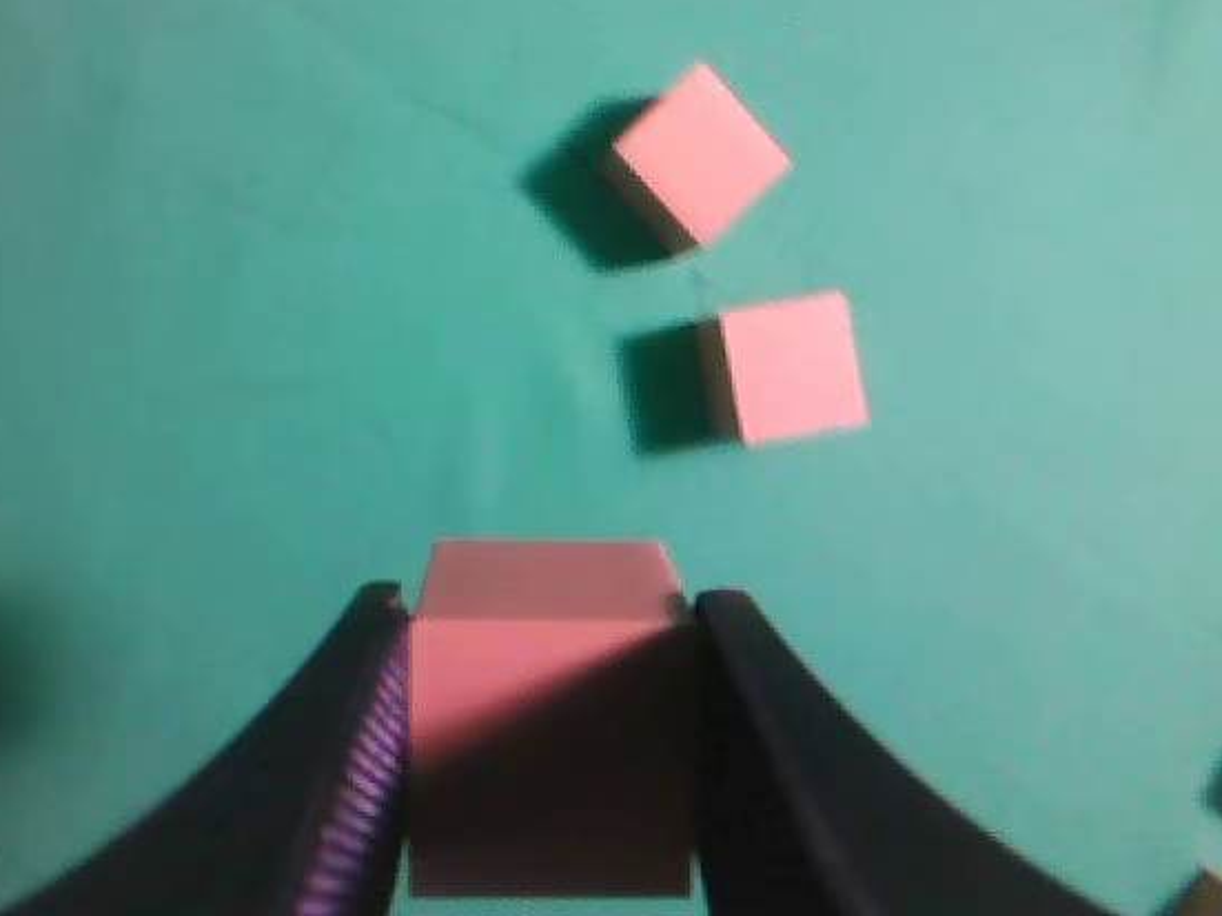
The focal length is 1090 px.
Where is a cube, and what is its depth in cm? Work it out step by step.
Position in the image: (548, 648)
Edges: (411, 718), (693, 718)
Apparent size = 693 − 411 = 282 px
Actual size ≈ 2.7 cm
Distance = focal length × actual size / apparent size = 1090 × 2.7 / 282 = 10.4 cm
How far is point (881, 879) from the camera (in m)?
0.068
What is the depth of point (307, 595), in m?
0.271
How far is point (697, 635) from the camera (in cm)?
10.6
